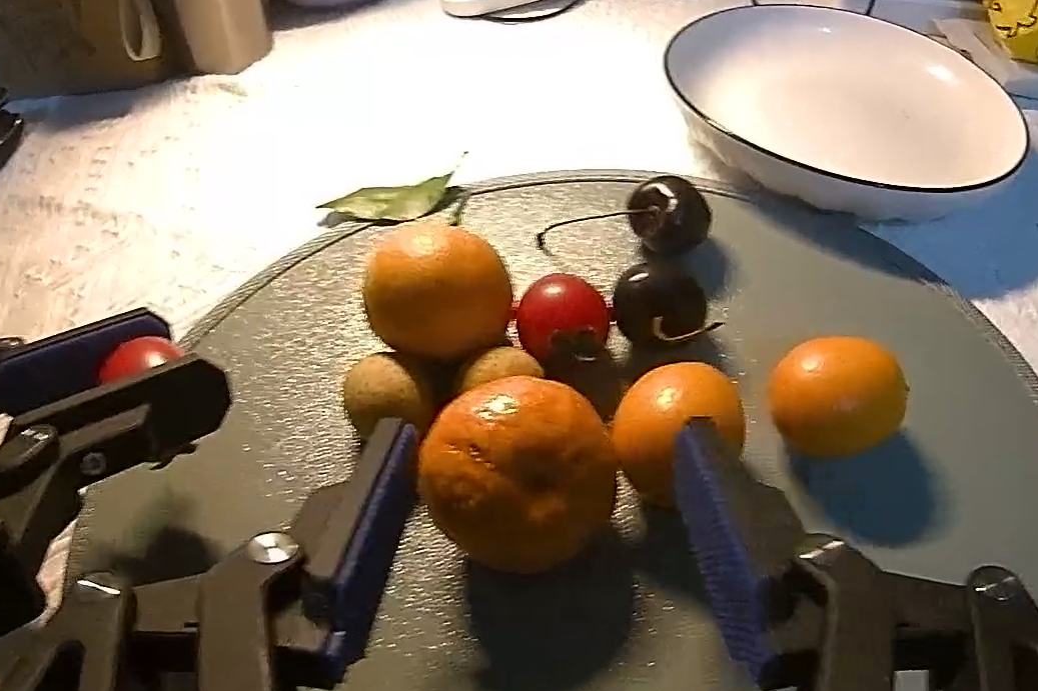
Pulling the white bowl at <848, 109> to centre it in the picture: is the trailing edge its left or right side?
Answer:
right
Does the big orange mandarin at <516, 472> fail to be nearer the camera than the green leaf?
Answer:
no
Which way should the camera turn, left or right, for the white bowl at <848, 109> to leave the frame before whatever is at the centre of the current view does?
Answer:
left
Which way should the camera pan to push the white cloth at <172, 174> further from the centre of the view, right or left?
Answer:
right
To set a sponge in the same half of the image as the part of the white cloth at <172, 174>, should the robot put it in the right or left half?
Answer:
left
